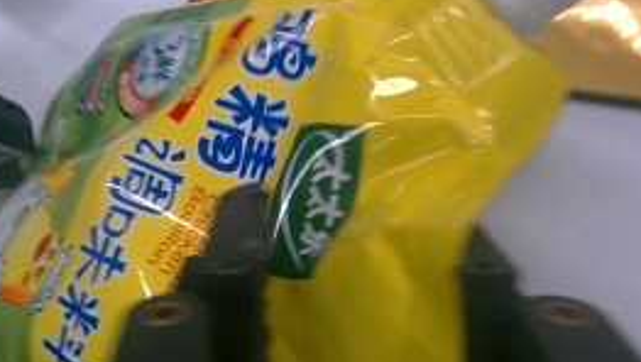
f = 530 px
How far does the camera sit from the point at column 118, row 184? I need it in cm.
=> Approx. 13.7cm.
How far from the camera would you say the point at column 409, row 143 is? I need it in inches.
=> Approx. 3.5in.
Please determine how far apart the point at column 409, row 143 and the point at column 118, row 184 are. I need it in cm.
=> Approx. 8.3cm.
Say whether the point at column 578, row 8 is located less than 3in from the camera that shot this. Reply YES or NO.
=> NO.
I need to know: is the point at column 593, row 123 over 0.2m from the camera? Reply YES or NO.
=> NO.
